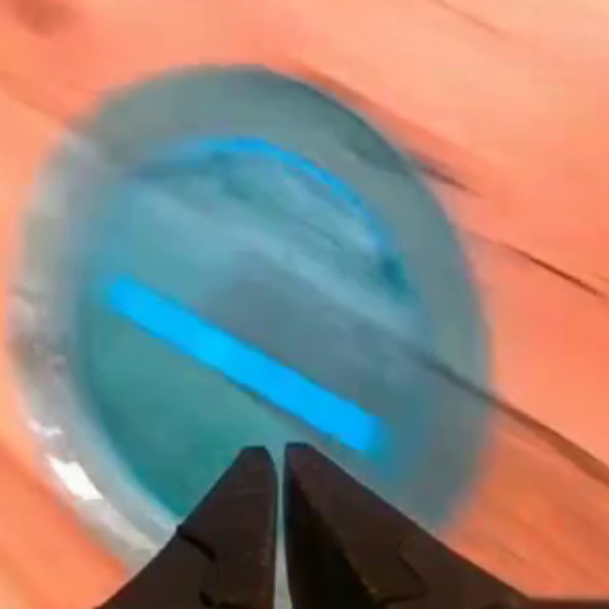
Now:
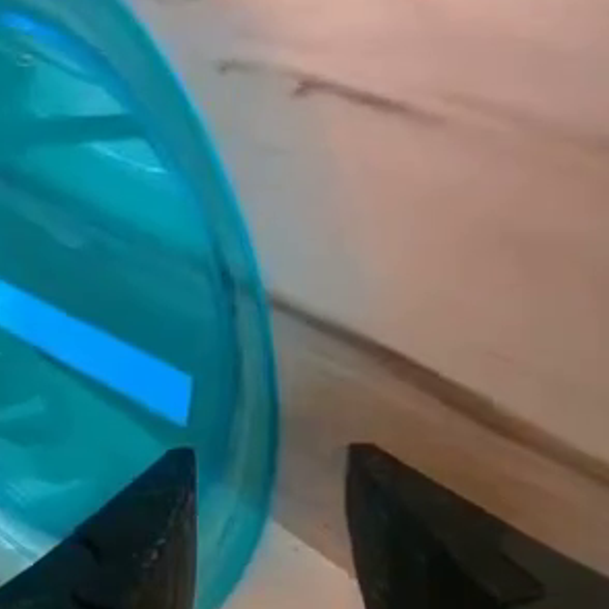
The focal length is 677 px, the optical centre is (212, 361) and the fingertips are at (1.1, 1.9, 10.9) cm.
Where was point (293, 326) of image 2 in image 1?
[495, 413]
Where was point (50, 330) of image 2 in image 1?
[256, 372]
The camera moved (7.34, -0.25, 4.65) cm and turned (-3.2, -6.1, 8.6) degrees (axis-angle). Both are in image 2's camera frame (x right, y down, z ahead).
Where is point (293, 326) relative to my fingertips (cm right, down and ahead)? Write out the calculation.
Same point in image 1: (495, 413)
Lens distortion: small
Without the rotation = (495, 413) rotated by (3.2, 6.1, -8.6) degrees = (585, 326)
Shift in x = 585 - 293 = 292 px
Pixels from centre = 585 - 212 = 373 px
Depth = (focal length · move right - pixels from centre · move ahead) / shift = (677 · 7.34 - 373 · 4.65) / 292 = (4969.18 - 1734.45) / 292 = 3234.73 / 292 = 11.1 cm
Right of the camera = (x - centre x) · depth / focal length = (293 - 212) · 11.1 / 677 = 1.3 cm
Down from the camera = (y - centre y) · depth / focal length = (326 - 361) · 11.1 / 677 = -0.6 cm
Offset = (right, down, depth) - fingertips = (1.3, -0.6, 11.1) - (1.1, 1.9, 10.9) = (0.2, -2.5, 0.2) cm
Between the fingers? no
